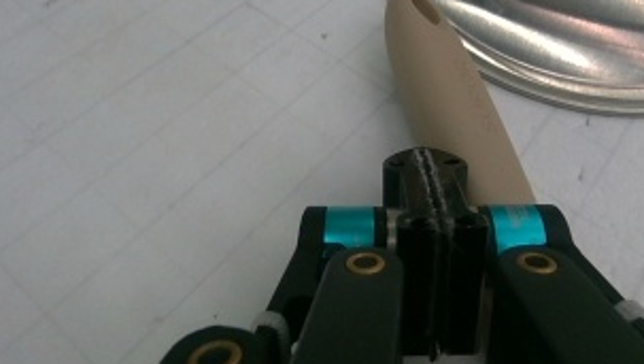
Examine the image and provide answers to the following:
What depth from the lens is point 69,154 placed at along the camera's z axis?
124 millimetres

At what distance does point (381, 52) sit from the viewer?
5.47 inches

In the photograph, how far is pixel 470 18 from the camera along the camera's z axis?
14.0 centimetres

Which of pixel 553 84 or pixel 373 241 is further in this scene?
pixel 553 84

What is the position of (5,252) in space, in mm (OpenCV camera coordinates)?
(-70, 16, 111)

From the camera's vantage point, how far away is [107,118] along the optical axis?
0.13m

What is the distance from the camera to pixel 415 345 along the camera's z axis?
7.4 cm

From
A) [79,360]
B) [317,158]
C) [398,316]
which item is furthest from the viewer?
[317,158]

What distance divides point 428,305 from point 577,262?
0.02 meters

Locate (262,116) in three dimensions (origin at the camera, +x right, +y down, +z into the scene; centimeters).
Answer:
(-1.6, -1.8, 12.8)

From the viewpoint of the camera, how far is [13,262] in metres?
0.11

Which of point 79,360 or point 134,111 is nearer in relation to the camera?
point 79,360

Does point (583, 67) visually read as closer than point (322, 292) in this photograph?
No

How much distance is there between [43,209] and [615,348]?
119 mm

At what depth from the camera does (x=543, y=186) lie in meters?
0.11

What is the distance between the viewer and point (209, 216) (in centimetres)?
11.4

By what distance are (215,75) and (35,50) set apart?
0.05m

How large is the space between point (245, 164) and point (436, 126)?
5.0 cm

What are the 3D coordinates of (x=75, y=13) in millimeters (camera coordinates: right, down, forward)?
(-75, -52, 150)

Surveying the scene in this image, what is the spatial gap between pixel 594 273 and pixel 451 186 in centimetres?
2.6

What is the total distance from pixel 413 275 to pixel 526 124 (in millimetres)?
75

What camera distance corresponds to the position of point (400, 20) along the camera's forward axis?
11.0cm

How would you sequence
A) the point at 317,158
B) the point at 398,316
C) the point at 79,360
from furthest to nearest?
1. the point at 317,158
2. the point at 79,360
3. the point at 398,316
